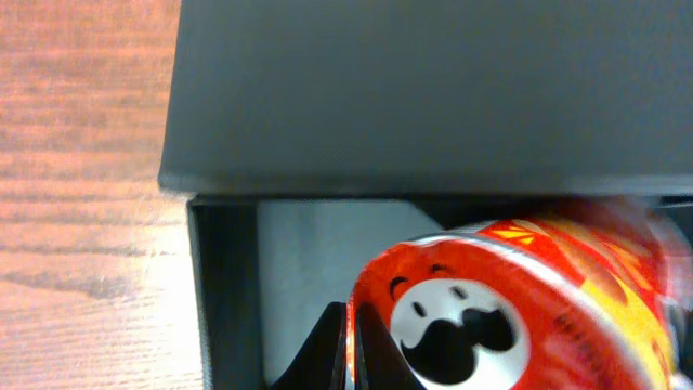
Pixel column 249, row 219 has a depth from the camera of 15.6 cm.
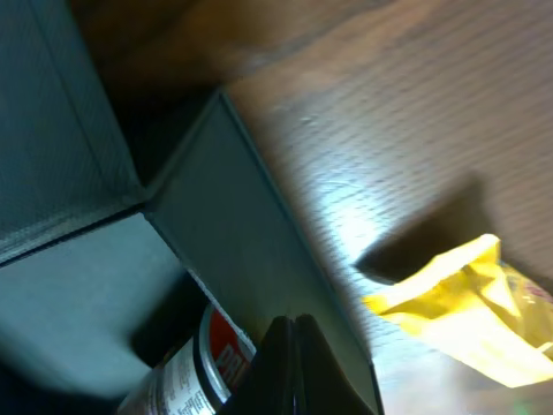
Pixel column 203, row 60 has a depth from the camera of 13.3 cm.
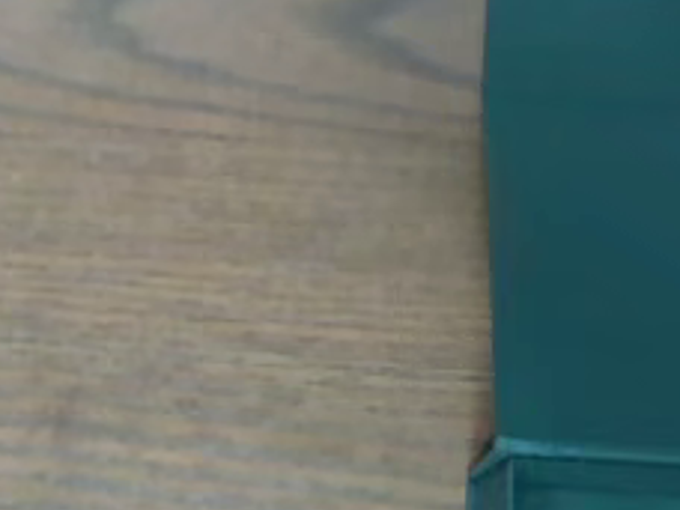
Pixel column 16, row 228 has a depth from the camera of 40.7 cm.
